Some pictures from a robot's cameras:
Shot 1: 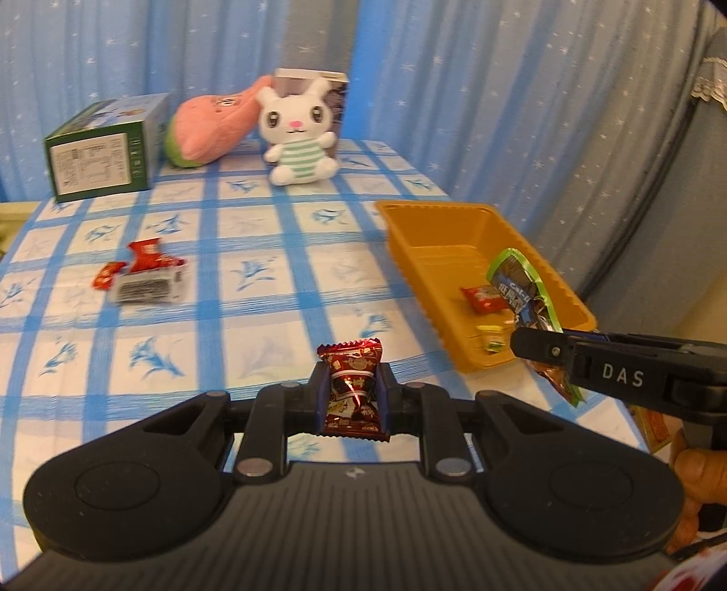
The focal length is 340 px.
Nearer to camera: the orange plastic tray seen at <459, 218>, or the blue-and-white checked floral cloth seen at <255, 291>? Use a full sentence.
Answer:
Of the orange plastic tray seen at <459, 218> and the blue-and-white checked floral cloth seen at <255, 291>, the shallower in depth is the blue-and-white checked floral cloth.
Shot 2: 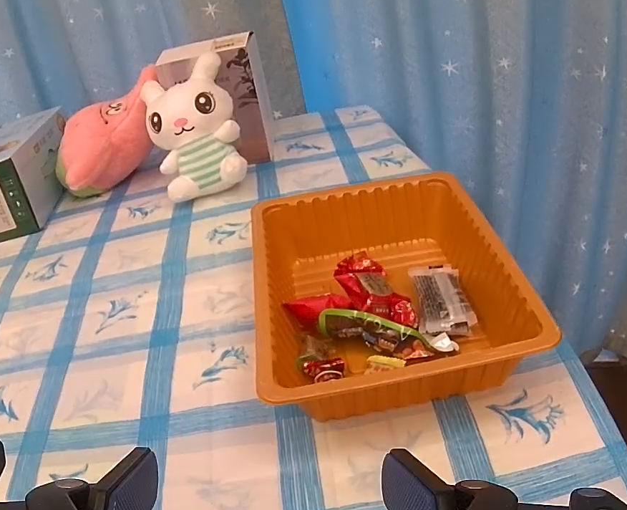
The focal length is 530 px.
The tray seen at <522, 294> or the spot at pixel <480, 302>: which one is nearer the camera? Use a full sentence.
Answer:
Comparing how far the tray seen at <522, 294> and the spot at pixel <480, 302> are from the camera, the nearer is the tray seen at <522, 294>.
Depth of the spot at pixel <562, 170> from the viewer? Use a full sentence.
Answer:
The range from the camera to the spot at pixel <562, 170> is 994 millimetres.
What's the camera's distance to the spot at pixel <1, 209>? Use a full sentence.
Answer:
Seen from the camera, the spot at pixel <1, 209> lies at a depth of 716 millimetres.
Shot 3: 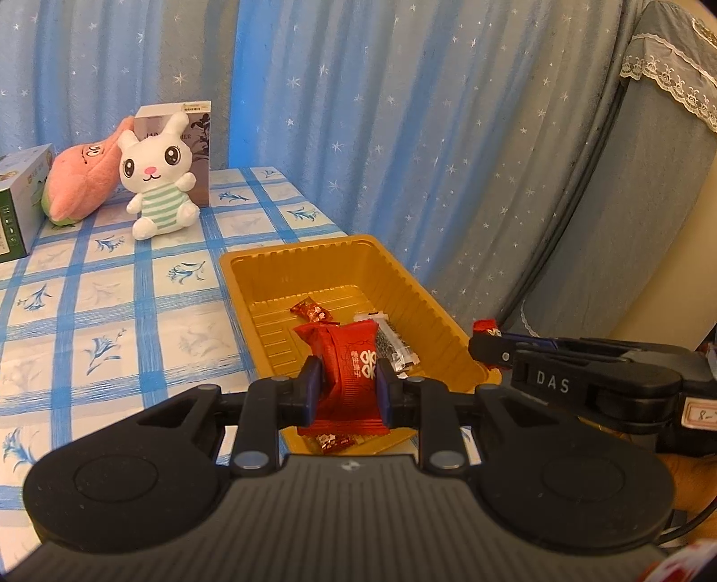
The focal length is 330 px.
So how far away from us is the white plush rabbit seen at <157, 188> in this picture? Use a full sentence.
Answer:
The distance between the camera and the white plush rabbit seen at <157, 188> comes out to 438 millimetres.
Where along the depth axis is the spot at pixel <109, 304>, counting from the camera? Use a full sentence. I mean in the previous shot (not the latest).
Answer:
Looking through the camera, the spot at pixel <109, 304> is about 567 millimetres away.
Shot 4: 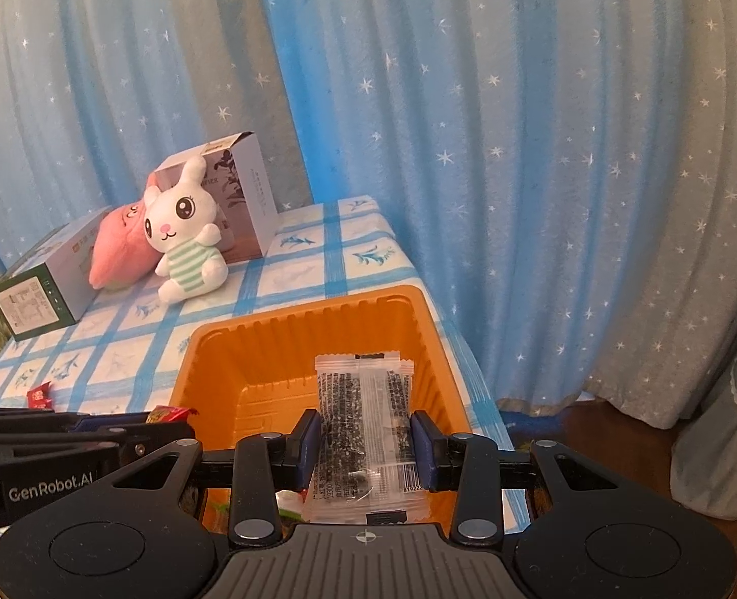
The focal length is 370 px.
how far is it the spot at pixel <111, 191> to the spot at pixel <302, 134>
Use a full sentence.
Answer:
Taking depth into account, the spot at pixel <111, 191> and the spot at pixel <302, 134> are 550 millimetres apart.
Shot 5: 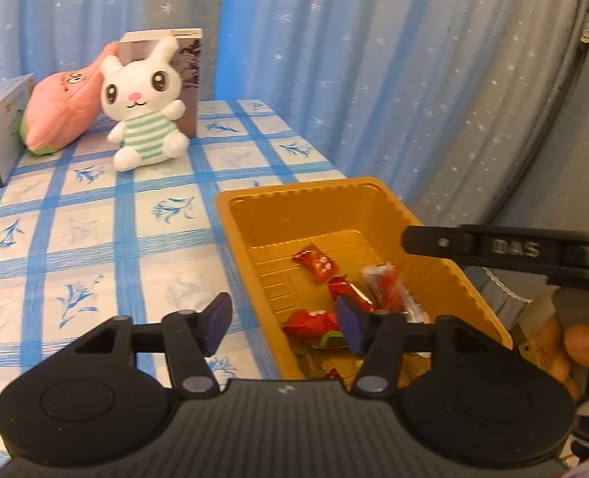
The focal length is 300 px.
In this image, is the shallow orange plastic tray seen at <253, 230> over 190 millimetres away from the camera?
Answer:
Yes
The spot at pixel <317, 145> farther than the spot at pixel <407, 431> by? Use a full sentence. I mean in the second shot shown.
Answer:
From the viewpoint, the spot at pixel <317, 145> is farther than the spot at pixel <407, 431> by approximately 451 millimetres.
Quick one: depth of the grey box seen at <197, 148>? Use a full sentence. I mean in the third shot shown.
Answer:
The camera sees the grey box seen at <197, 148> at a depth of 500 millimetres.
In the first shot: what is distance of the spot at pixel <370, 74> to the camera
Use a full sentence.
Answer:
From where the picture was taken, the spot at pixel <370, 74> is about 753 millimetres away.
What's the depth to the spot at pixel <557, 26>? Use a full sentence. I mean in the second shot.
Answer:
Looking through the camera, the spot at pixel <557, 26> is about 833 millimetres away.
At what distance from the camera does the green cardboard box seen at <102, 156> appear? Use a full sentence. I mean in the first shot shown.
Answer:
Measured from the camera, the green cardboard box seen at <102, 156> is 424 millimetres away.
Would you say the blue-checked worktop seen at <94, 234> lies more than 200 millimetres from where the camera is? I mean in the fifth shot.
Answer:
Yes
